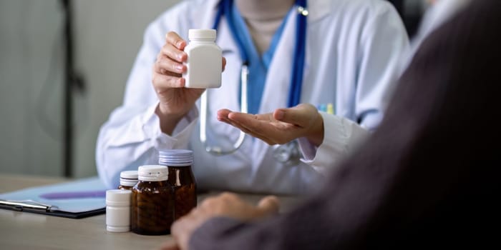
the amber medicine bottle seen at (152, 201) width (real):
6 centimeters
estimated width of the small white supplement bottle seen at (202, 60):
5 centimeters
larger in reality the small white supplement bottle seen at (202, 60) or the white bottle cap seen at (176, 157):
the small white supplement bottle
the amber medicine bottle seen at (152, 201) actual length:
10 centimeters
